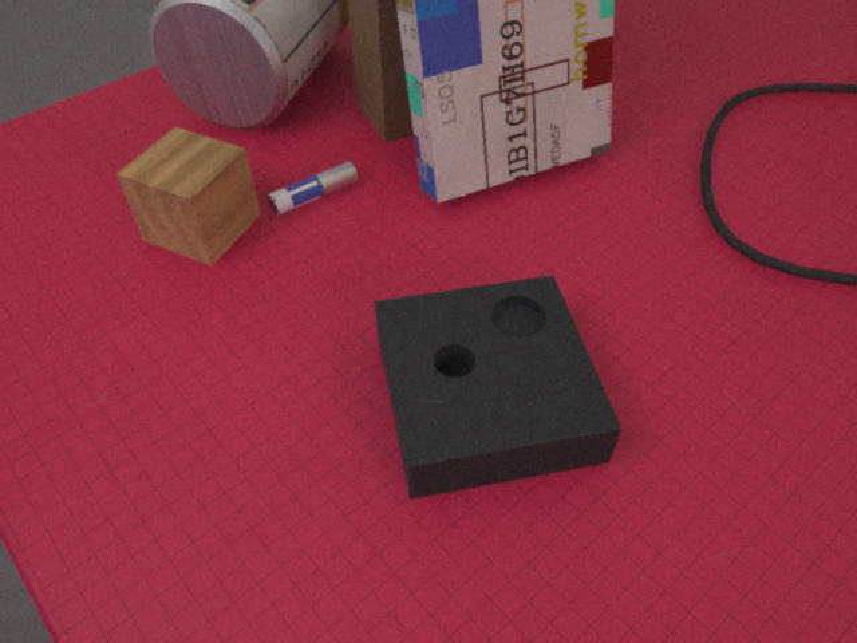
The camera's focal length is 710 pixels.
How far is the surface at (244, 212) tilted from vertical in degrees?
About 0 deg
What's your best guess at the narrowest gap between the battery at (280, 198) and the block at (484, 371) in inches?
About 3.5 in
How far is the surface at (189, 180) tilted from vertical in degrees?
About 90 deg
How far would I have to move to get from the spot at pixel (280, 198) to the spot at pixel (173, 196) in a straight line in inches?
About 2.1 in
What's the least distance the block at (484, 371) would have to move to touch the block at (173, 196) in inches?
About 3.4 in
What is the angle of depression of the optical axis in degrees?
About 49 deg
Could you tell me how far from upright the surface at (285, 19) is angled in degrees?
About 31 deg
